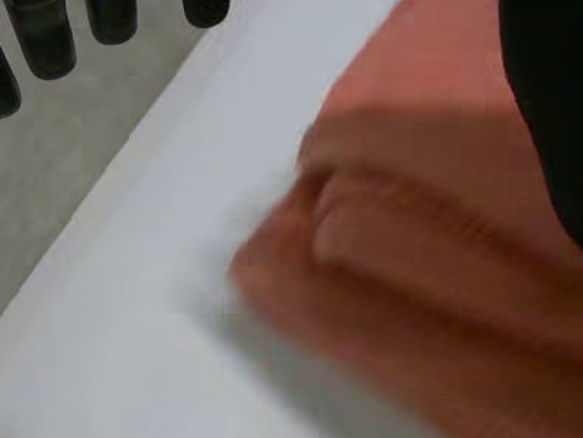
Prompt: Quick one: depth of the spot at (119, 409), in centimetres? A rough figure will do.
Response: 24 centimetres.

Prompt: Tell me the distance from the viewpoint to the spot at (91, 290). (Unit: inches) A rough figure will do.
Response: 15 inches.

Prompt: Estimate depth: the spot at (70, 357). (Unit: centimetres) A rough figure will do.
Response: 32 centimetres.

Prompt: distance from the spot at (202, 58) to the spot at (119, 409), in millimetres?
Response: 395 millimetres.

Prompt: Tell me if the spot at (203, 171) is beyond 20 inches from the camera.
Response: No.

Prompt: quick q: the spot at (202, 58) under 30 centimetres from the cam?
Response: No.

